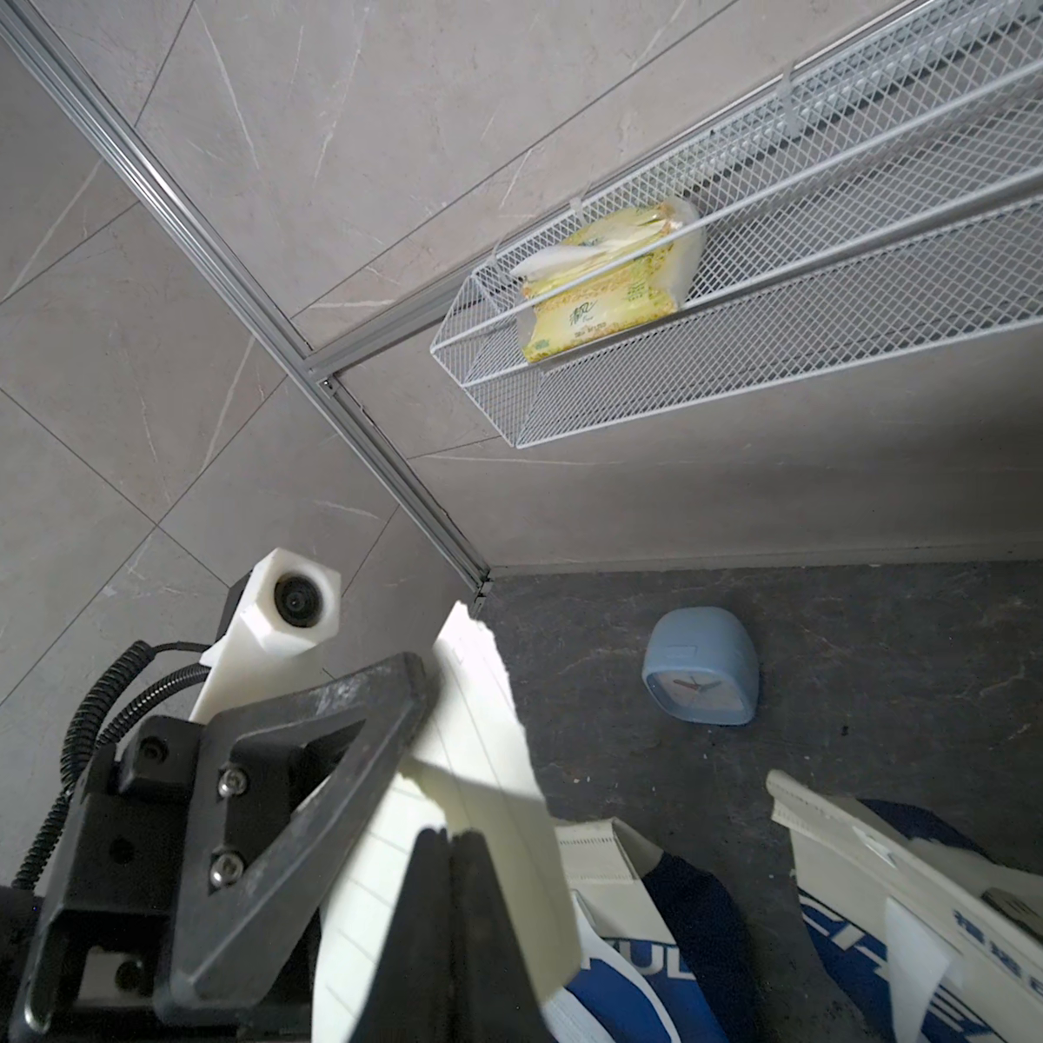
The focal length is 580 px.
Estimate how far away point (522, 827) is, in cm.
10.5
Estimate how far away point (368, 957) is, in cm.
11.4
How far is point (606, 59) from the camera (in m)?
0.410
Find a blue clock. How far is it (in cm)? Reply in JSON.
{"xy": [701, 675], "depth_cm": 52.5}
